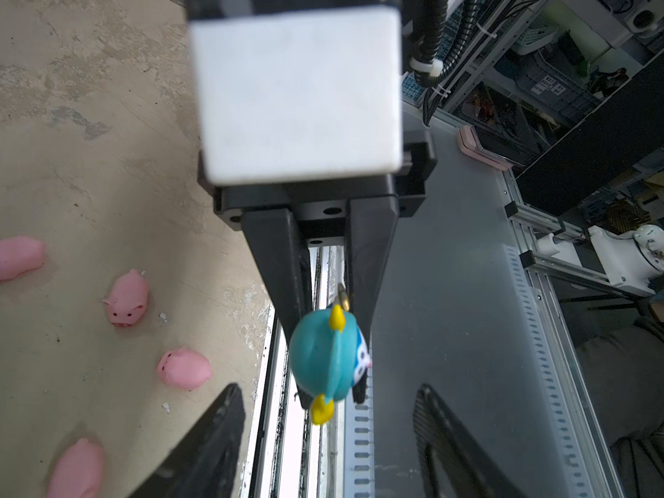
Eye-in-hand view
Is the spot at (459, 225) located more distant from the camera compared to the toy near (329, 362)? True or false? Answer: true
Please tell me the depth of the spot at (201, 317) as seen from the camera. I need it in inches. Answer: around 12.3 inches
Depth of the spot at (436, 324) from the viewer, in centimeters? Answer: around 44.2 centimeters
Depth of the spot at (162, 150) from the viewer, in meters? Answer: around 0.371 meters
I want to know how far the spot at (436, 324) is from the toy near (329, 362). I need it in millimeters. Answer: around 397 millimeters
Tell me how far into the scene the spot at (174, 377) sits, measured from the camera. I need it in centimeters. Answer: around 26.2 centimeters
